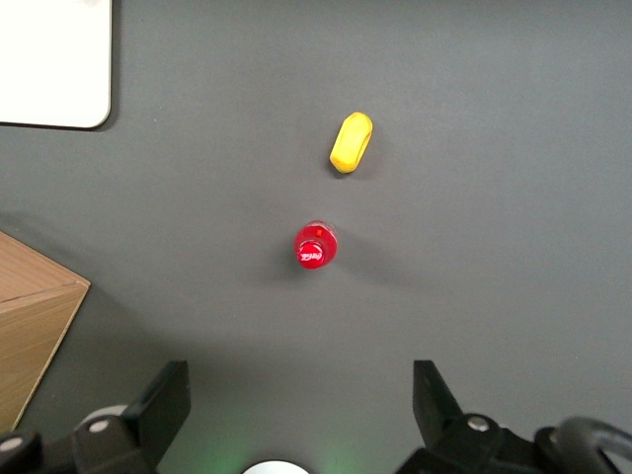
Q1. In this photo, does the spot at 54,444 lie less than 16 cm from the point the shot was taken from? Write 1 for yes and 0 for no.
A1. 1

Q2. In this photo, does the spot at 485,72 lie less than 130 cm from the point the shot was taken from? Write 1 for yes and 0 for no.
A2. 1

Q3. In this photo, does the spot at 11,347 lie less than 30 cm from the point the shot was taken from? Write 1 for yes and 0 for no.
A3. 0

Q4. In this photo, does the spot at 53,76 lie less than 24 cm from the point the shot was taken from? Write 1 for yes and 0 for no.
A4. 0

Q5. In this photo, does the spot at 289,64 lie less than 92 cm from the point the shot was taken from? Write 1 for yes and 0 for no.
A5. 1

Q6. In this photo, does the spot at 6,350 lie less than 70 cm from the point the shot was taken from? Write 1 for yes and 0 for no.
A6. 1

